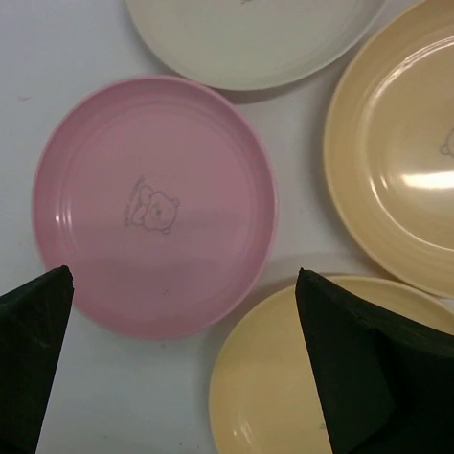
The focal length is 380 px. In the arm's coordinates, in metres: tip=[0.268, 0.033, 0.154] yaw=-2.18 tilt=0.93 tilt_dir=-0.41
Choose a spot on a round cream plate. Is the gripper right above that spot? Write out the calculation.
Round cream plate: at (266, 414)
Going straight down, the gripper lands at: (241, 260)
Gap right in the image ~ 0.017 m
Gap up in the image ~ -0.119 m
Image right, in the arm's axes = (cos(yaw), sin(yaw)) = (cos(-2.18), sin(-2.18)) = (-0.572, -0.820)
Image up, in the arm's axes = (-sin(yaw), cos(yaw)) = (0.820, -0.572)
Move = gap right * image right + gap up * image up = 0.017 * (-0.572, -0.820) + (-0.119) * (0.820, -0.572) = (-0.107, 0.054) m
Target = tip + move = (0.268, 0.033) + (-0.107, 0.054) = (0.161, 0.087) m
Distance to move = sqrt((-0.107)**2 + 0.054**2) = 0.120 m
Lined up (within 0.02 m)? 0.120 >= 0.02, so no
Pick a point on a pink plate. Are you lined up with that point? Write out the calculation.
Pink plate: at (155, 191)
Going straight down, the gripper lands at: (241, 260)
Gap right in the image ~ -0.069 m
Gap up in the image ~ 0.055 m
Image right, in the arm's axes = (cos(yaw), sin(yaw)) = (cos(-2.18), sin(-2.18)) = (-0.572, -0.820)
Image up, in the arm's axes = (-sin(yaw), cos(yaw)) = (0.820, -0.572)
Move = gap right * image right + gap up * image up = -0.069 * (-0.572, -0.820) + 0.055 * (0.820, -0.572) = (0.085, 0.025) m
Target = tip + move = (0.268, 0.033) + (0.085, 0.025) = (0.353, 0.058) m
Distance to move = sqrt(0.085**2 + 0.025**2) = 0.089 m
Lined up (within 0.02 m)? 0.089 >= 0.02, so no
